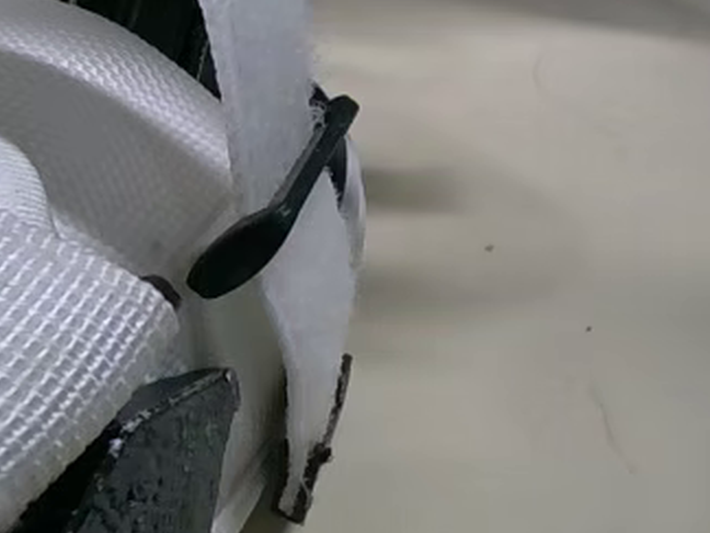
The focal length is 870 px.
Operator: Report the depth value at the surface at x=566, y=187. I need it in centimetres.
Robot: 21.0
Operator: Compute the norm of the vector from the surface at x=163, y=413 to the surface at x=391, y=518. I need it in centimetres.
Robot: 7.2
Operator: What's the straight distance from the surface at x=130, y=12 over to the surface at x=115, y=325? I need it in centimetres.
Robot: 7.3
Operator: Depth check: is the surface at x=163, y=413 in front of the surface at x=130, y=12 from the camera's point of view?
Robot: Yes
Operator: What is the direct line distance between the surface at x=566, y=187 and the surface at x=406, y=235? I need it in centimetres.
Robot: 4.7
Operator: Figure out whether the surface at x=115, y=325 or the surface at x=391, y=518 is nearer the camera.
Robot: surface at x=115, y=325
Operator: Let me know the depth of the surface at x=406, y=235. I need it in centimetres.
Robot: 18.9
